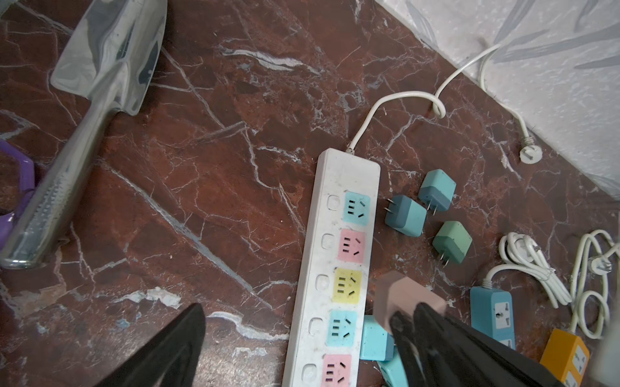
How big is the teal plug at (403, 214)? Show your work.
Real span ≈ 5.3 cm
Opposite edges: (387, 211), (424, 220)
Span in pixels = √((424 − 387)² + (220 − 211)²) = 38 px
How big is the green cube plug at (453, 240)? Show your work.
Real span ≈ 5.1 cm
Opposite edges: (444, 255), (463, 226)
Span in pixels = √((463 − 444)² + (255 − 226)²) = 35 px
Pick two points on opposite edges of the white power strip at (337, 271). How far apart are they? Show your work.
Real span ≈ 8.2 cm
Opposite edges: (301, 266), (368, 276)
Span in pixels = √((368 − 301)² + (276 − 266)²) = 68 px
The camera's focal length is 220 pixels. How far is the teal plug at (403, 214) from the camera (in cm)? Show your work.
Depth = focal length × real span / span in pixels = 220 × 5.3 / 38 = 30.7 cm
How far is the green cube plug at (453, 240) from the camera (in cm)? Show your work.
Depth = focal length × real span / span in pixels = 220 × 5.1 / 35 = 32.1 cm
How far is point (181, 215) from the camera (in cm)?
22.7
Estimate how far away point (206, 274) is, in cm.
22.9
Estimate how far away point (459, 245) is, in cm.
31.9
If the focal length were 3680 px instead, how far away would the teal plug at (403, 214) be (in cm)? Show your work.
Depth = focal length × real span / span in pixels = 3680 × 5.3 / 38 = 513.3 cm
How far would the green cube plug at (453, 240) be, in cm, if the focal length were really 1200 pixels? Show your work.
Depth = focal length × real span / span in pixels = 1200 × 5.1 / 35 = 174.9 cm
